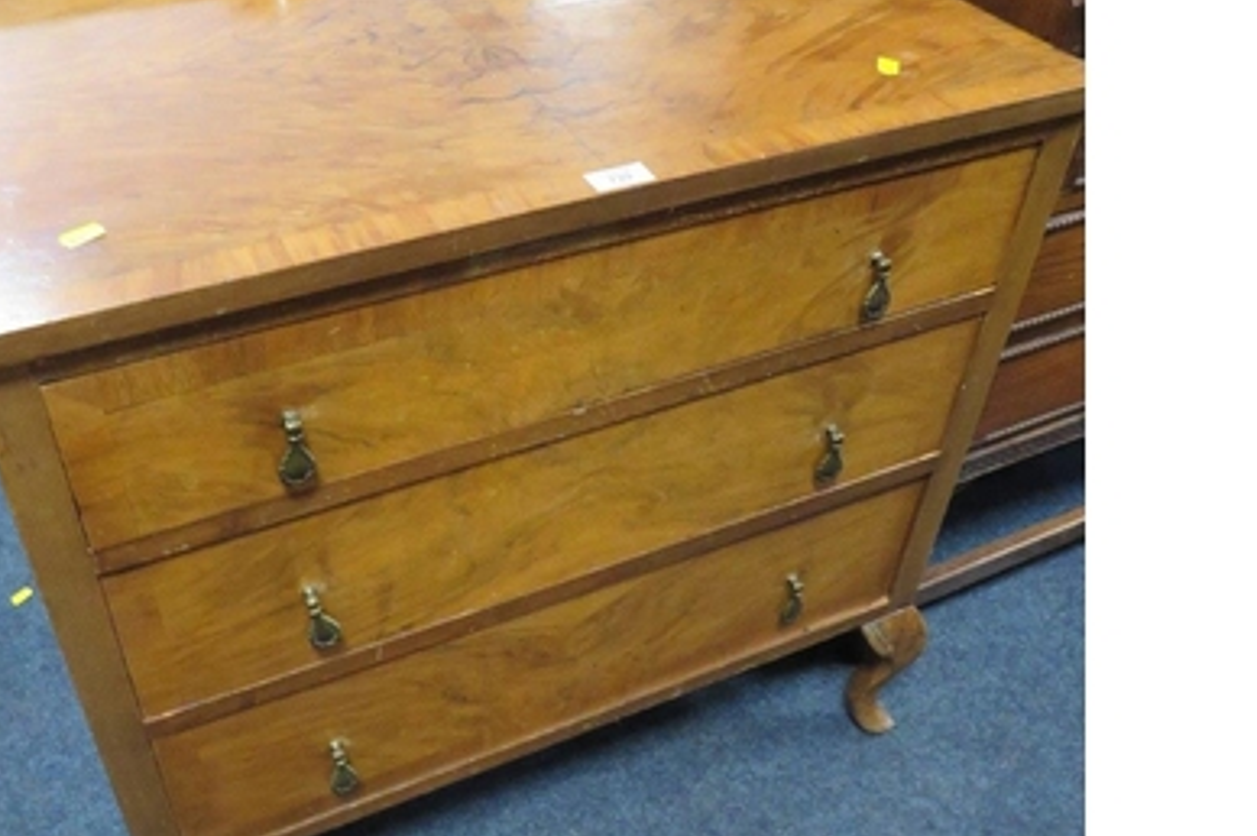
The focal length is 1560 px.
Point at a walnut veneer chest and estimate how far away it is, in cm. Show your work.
Position in the image: (468, 332)
Edge pixels: (1, 477), (1080, 118)
Apparent size = sqrt((1080 - 1)^2 + (477 - 118)^2) = 1137 px
True size ≈ 78.8 cm
Depth = focal length * true size / apparent size = 1560 * 78.8 / 1137 = 108.1 cm
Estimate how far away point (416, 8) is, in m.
1.154
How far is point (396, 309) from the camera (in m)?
0.969
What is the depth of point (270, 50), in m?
1.105
